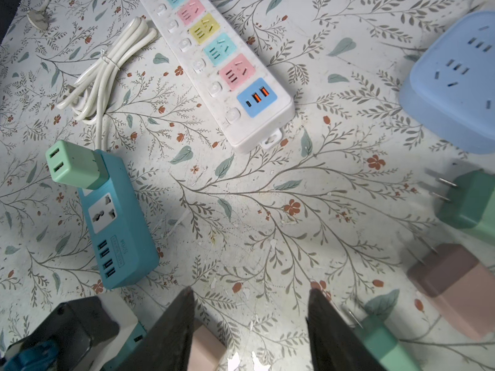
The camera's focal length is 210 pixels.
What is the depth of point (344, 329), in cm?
6.8
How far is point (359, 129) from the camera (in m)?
0.21
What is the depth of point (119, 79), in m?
0.34
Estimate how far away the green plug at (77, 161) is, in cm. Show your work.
Real size ≈ 4.3 cm
Edges: (72, 186), (81, 146)
Apparent size = √((81 − 72)² + (186 − 146)²) = 41 px
Depth = focal length × real size ÷ apparent size = 210 × 4.3 ÷ 41 = 22.0 cm
